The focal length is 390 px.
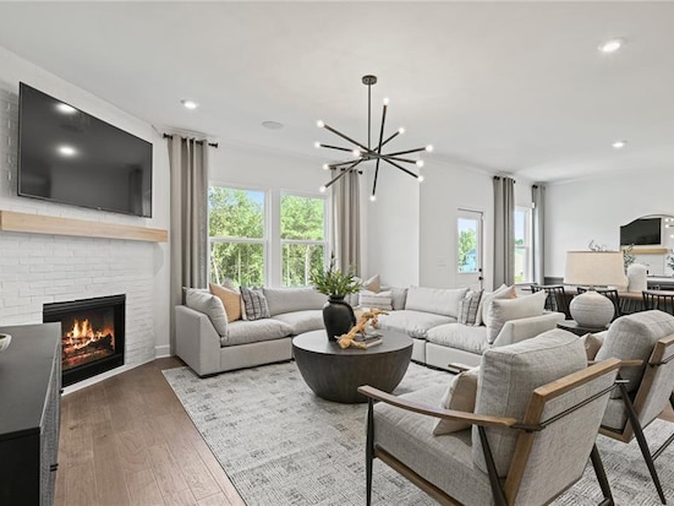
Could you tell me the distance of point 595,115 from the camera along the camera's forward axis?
4.12 metres

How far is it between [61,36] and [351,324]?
3.05 metres

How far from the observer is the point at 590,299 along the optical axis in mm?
3290

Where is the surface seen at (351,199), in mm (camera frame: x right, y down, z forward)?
(252, -881, 6375)

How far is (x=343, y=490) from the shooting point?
2.03m

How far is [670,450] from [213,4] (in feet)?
12.9

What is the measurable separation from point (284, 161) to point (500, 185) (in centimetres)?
401

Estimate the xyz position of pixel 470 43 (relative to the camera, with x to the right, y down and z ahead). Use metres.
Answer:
(0.95, -1.49, 2.73)

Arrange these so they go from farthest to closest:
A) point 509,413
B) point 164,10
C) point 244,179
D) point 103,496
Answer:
point 244,179
point 164,10
point 103,496
point 509,413

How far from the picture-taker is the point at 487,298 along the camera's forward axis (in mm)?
4164

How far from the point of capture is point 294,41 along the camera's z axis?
2777 mm

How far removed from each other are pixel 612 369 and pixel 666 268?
6612 millimetres

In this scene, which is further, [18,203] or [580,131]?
[580,131]

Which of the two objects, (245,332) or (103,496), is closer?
(103,496)

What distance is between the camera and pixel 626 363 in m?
1.83

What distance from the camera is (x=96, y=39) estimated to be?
2860 mm

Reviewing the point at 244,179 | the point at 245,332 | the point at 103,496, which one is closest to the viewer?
the point at 103,496

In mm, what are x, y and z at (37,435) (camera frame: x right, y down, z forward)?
(-685, 418, 936)

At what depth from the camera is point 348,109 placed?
13.3 feet

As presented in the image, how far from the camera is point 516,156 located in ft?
19.4

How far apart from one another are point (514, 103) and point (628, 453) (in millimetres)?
3142

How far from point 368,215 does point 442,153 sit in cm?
161

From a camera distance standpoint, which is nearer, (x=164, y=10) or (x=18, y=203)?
(x=164, y=10)
